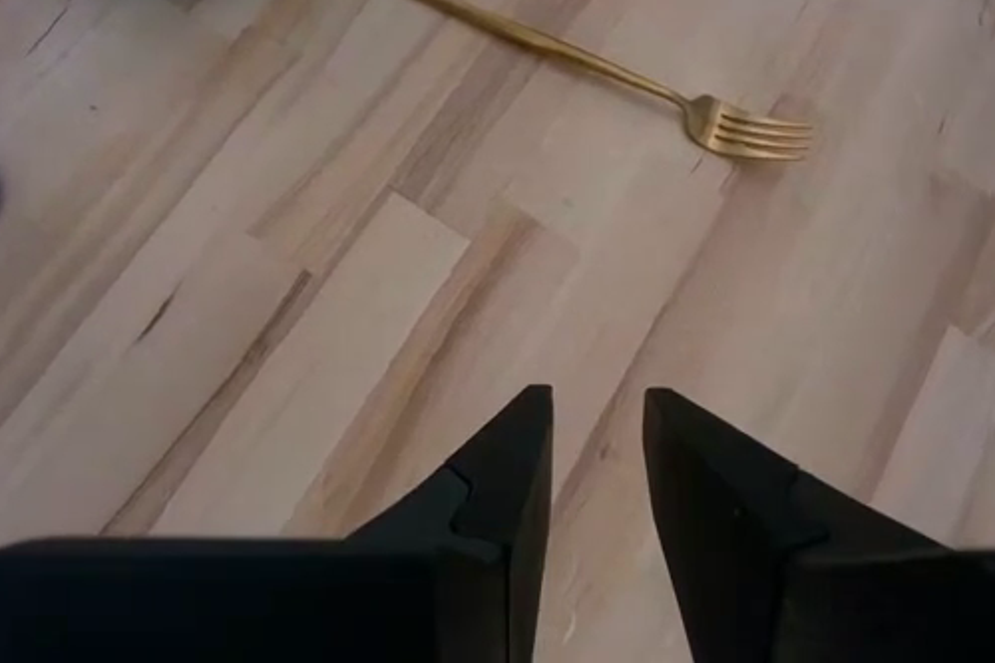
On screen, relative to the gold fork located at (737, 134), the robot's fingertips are lower.
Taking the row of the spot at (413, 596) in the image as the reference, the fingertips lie above it.
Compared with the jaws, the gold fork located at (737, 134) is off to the right.
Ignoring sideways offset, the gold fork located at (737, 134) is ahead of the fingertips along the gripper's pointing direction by 236 mm.
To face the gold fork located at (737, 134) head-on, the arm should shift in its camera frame up.
